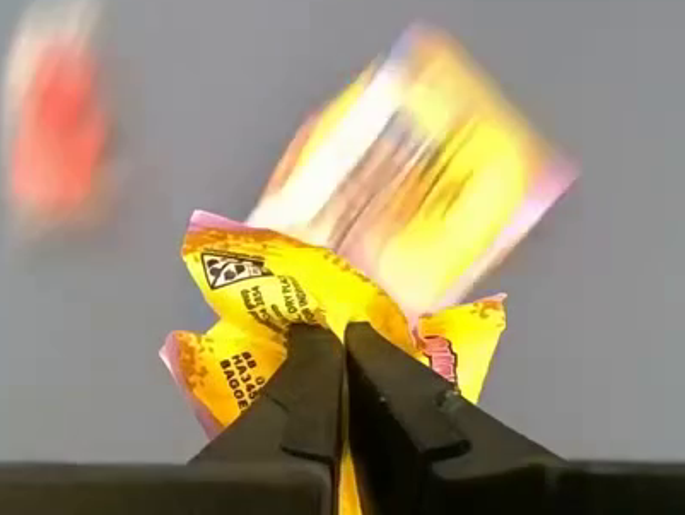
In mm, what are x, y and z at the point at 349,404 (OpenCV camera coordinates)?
(1, 24, 89)

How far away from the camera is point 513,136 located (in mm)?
213

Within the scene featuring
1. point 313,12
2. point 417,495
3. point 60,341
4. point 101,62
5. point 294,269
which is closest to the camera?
point 417,495

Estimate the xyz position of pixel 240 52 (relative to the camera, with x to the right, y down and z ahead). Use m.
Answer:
(-0.038, -0.075, 0.200)

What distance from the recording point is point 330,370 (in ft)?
0.268

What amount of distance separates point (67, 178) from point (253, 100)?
7.0 cm

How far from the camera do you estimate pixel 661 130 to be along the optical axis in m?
0.226

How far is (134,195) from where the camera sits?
0.180 meters

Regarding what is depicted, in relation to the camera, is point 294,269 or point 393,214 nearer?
point 294,269

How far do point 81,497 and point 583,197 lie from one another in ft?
0.693

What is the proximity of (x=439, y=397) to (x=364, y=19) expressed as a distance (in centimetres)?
17.6

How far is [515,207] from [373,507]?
0.146m

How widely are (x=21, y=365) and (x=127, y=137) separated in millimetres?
82

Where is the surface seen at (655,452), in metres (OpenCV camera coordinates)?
(0.104, 0.066, 0.196)

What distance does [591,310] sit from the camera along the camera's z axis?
0.666ft

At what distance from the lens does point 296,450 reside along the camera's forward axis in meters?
0.060

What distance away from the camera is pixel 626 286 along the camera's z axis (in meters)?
0.208

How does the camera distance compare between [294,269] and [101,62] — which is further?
[101,62]

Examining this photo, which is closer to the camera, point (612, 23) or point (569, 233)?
point (569, 233)

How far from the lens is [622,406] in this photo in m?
0.197

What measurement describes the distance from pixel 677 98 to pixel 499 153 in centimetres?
8.1

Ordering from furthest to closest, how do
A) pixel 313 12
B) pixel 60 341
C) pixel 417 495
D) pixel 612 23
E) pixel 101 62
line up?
1. pixel 612 23
2. pixel 313 12
3. pixel 101 62
4. pixel 60 341
5. pixel 417 495

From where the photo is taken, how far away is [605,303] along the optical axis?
205 millimetres
